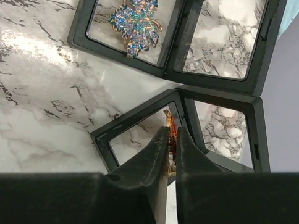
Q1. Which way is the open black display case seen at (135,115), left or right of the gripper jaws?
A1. left

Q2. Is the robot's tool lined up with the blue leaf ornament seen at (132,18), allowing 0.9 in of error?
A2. No.

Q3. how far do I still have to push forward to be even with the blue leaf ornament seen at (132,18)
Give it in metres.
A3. 0.046

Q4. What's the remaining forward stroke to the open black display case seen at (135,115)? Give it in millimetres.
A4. 19

